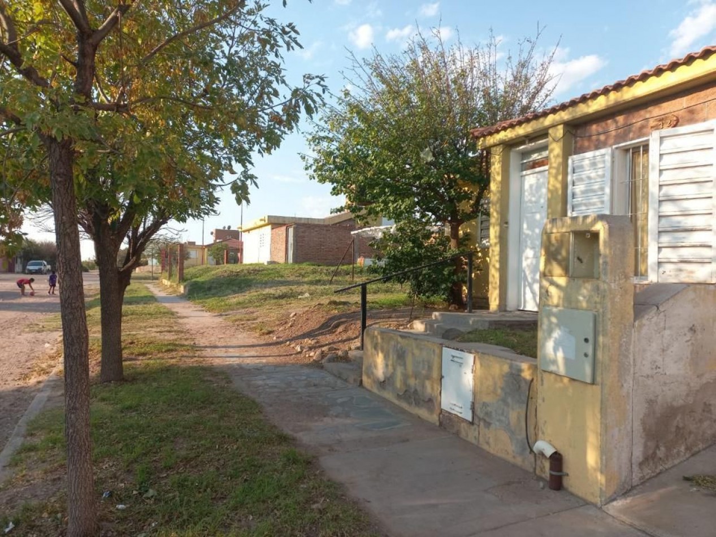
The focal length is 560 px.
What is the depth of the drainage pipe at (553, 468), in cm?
398.0
